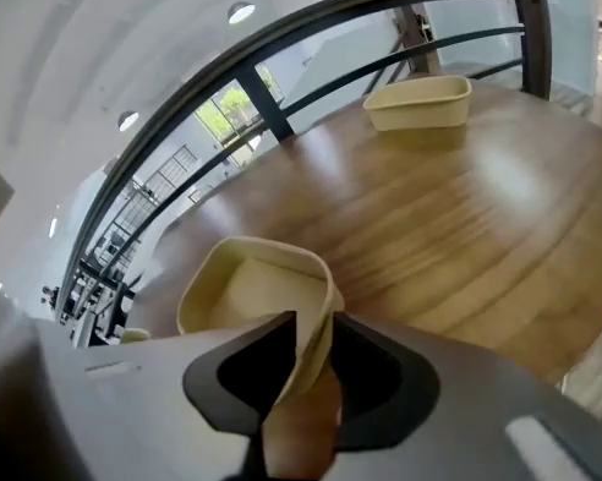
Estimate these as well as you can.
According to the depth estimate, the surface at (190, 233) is 43.4 cm from the camera.
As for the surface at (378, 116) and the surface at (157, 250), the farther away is the surface at (157, 250).
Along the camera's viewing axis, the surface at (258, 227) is 28.1 cm out.
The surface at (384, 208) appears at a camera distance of 17.7 cm.
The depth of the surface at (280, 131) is 51.8 cm.
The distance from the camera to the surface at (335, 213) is 21.0 cm.
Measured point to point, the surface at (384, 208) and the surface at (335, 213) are 5.7 cm apart.
